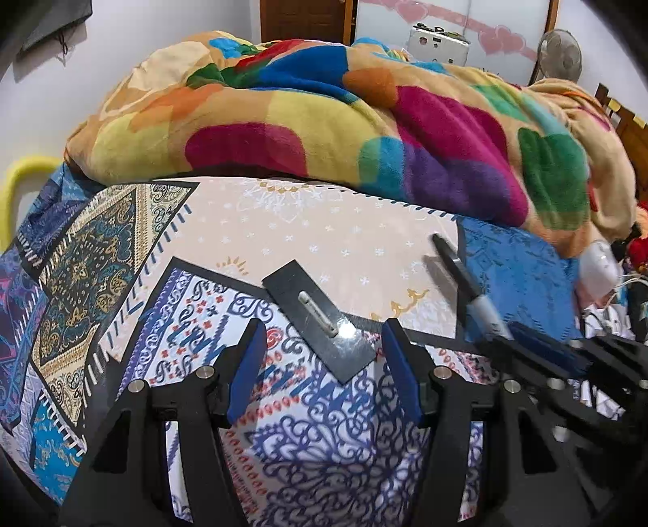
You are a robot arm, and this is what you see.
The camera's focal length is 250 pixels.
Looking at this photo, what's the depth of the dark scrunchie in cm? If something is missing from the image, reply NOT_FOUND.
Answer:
NOT_FOUND
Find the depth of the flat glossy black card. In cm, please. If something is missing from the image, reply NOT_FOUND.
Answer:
12.8
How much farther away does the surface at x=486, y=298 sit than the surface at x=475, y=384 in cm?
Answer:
5.0
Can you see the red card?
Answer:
No.
